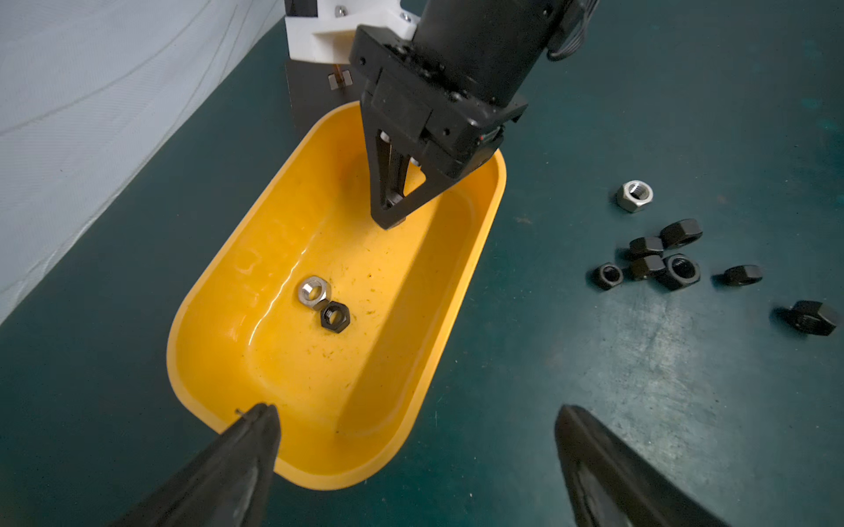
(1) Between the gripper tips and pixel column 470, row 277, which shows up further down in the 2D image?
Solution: the gripper tips
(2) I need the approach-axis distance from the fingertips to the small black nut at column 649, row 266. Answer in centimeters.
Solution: about 13.3 centimetres
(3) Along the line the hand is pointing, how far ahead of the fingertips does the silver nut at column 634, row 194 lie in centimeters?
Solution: about 20.0 centimetres
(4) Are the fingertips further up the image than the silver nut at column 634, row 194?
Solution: no
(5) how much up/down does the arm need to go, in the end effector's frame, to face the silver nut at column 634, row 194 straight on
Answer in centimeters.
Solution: 1.3 centimetres up
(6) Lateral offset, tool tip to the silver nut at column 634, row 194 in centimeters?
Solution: 19.7 centimetres to the right
